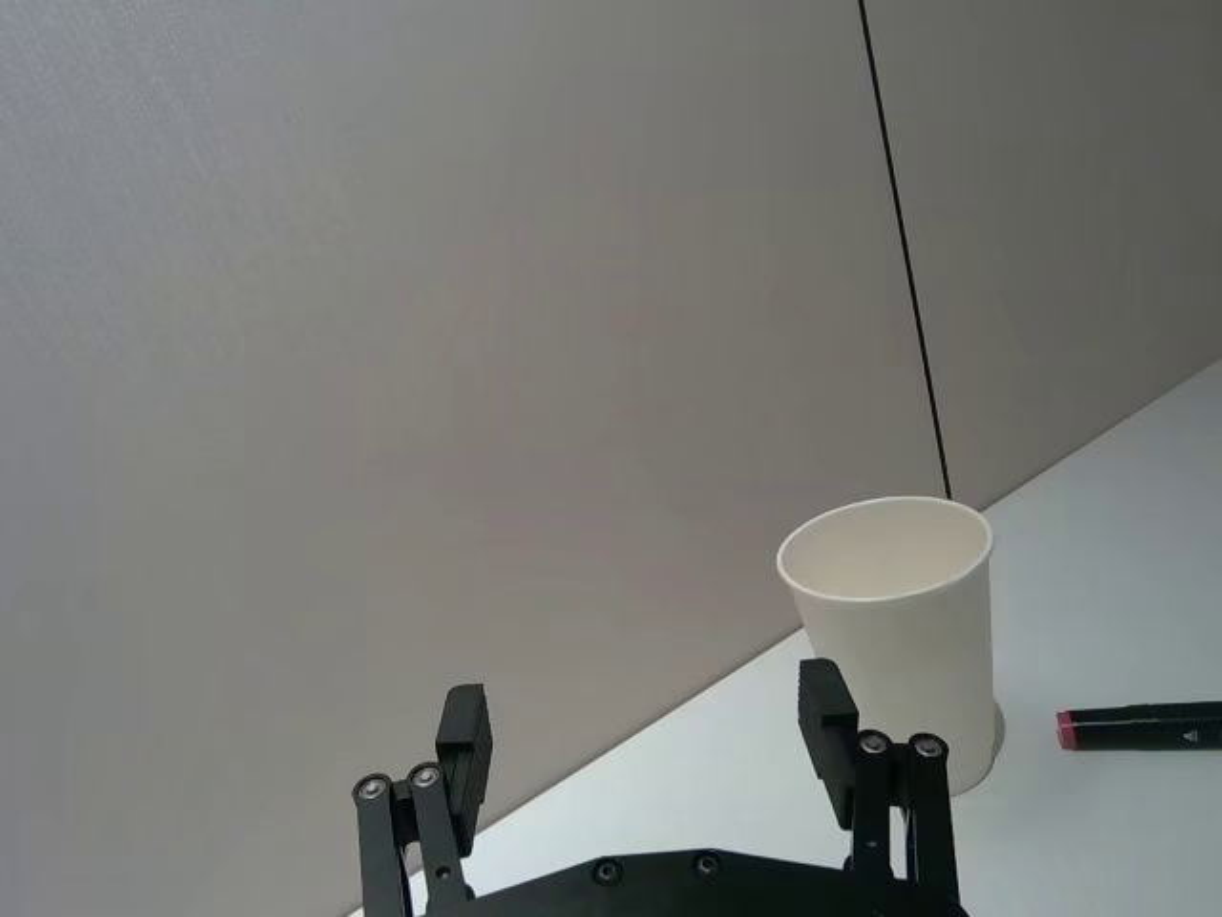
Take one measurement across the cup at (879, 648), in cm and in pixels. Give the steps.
Real size ≈ 7.2 cm
Opposite edges: (815, 652), (992, 643)
Size in pixels = sqrt((992 - 815)^2 + (652 - 643)^2) = 177 px
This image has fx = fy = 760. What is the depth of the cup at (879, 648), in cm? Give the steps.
Distance = focal length * real size / size in pixels = 760 * 7.2 / 177 = 30.9 cm
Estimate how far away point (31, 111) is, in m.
0.269
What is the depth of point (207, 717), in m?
0.319
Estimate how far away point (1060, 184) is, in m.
0.530
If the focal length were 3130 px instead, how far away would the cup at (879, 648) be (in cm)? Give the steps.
Distance = focal length * real size / size in pixels = 3130 * 7.2 / 177 = 127.3 cm
